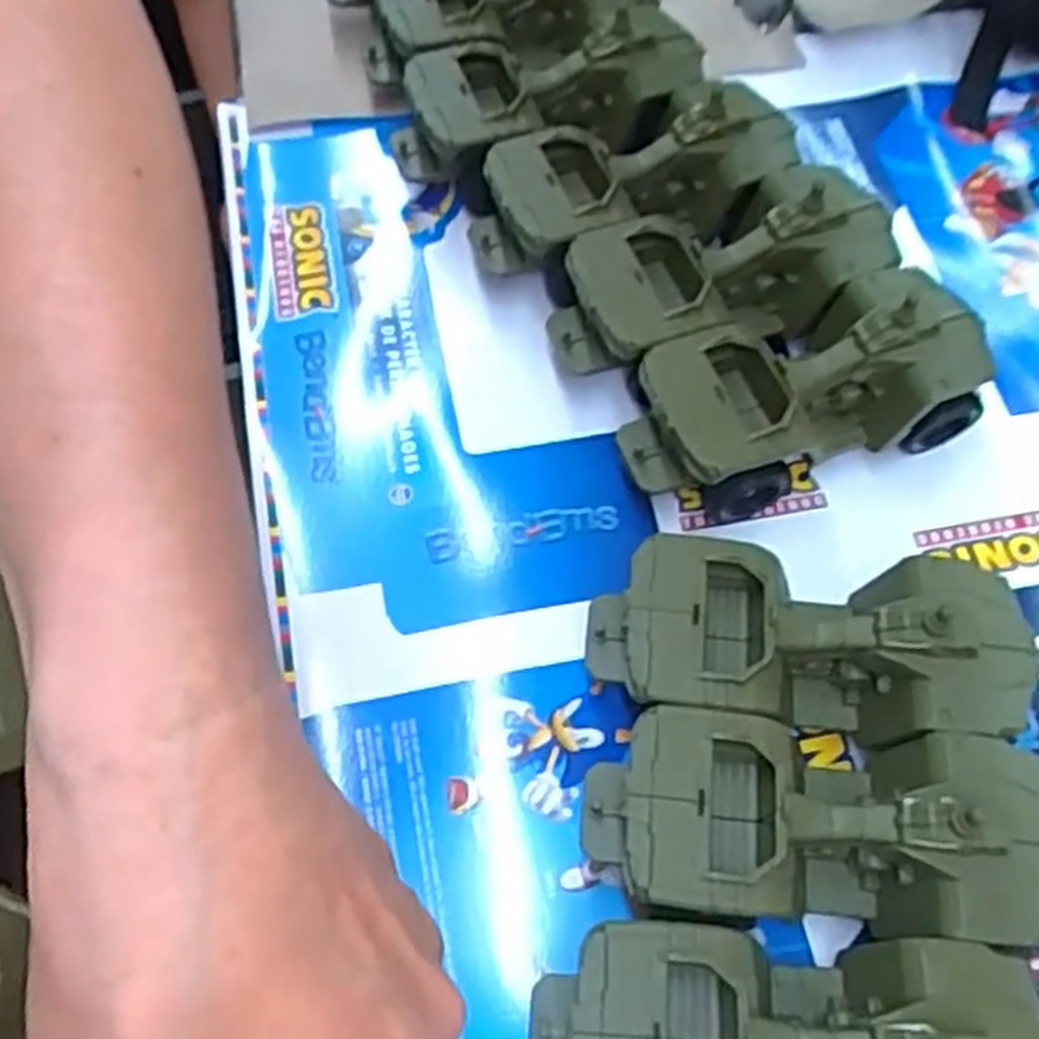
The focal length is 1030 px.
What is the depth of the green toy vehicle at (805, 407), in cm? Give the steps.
Opposite edges: (622, 456), (983, 334)
Actual size ≈ 19.6 cm
Size in pixels = √((983 - 622)² + (456 - 334)²) = 381 px
Depth = focal length × actual size / size in pixels = 1030 × 19.6 / 381 = 53.0 cm
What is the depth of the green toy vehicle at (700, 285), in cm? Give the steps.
Opposite edges: (548, 328), (887, 223)
Actual size ≈ 19.4 cm
Size in pixels = √((887 - 548)² + (328 - 223)²) = 355 px
Depth = focal length × actual size / size in pixels = 1030 × 19.4 / 355 = 56.3 cm
